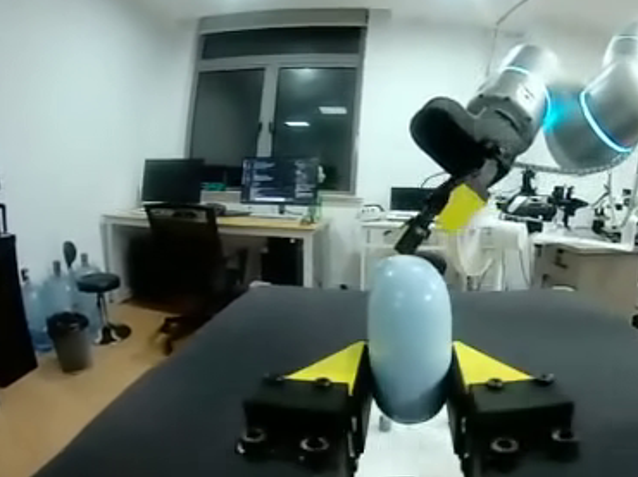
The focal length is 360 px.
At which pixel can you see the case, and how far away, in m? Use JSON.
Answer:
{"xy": [409, 336], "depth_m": 0.099}

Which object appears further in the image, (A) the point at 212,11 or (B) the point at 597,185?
(A) the point at 212,11

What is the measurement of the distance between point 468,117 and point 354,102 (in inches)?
105.11

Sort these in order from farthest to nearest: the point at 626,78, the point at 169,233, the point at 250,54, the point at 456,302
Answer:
1. the point at 250,54
2. the point at 169,233
3. the point at 456,302
4. the point at 626,78

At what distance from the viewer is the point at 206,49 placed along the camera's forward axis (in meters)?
3.007

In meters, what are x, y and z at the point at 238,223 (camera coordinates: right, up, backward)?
(-0.473, 0.084, -2.096)

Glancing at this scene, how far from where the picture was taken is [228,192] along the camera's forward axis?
2.908 m

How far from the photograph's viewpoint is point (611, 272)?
4.060 ft

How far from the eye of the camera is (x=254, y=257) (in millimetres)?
2290

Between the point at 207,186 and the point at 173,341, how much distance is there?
149.3 cm

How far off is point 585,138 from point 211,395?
51.6 centimetres

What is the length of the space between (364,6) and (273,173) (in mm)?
1555

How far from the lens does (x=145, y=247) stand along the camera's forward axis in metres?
2.624

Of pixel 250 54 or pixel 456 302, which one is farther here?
pixel 250 54

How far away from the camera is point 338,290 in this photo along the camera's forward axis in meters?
0.728

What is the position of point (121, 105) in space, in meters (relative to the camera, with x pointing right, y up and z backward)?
(-1.571, 0.935, -2.353)

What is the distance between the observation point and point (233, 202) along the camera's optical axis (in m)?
2.699

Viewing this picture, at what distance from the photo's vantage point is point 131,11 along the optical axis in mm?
2164
